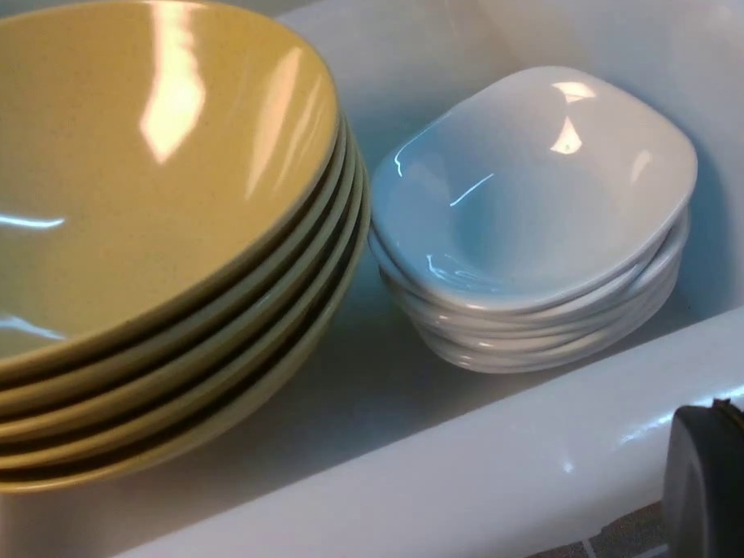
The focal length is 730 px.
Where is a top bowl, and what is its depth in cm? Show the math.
Position in the image: (536, 189)
Edges: (413, 281), (649, 107)
Size in pixels = sqrt((649 - 413)^2 + (281 - 107)^2) = 293 px
Physical size ≈ 12.6 cm
Distance = focal length * physical size / size in pixels = 730 * 12.6 / 293 = 31.4 cm
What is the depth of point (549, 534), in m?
0.15
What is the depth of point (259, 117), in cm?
30.7
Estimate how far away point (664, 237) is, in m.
0.28
